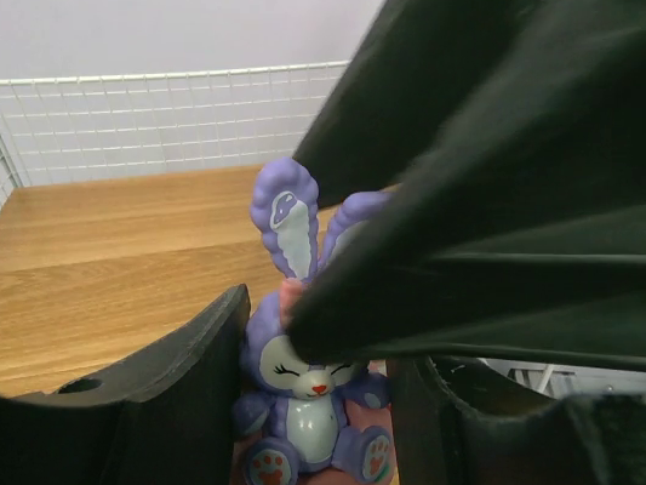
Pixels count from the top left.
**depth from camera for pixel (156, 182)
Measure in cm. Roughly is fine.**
33 centimetres

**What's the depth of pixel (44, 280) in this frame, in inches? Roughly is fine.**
10 inches

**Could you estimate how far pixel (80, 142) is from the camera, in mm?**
322 millimetres

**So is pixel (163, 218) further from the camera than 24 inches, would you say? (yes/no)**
no

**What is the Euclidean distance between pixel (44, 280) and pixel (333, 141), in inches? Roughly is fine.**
8 inches

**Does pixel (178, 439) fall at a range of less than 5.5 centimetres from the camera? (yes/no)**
no

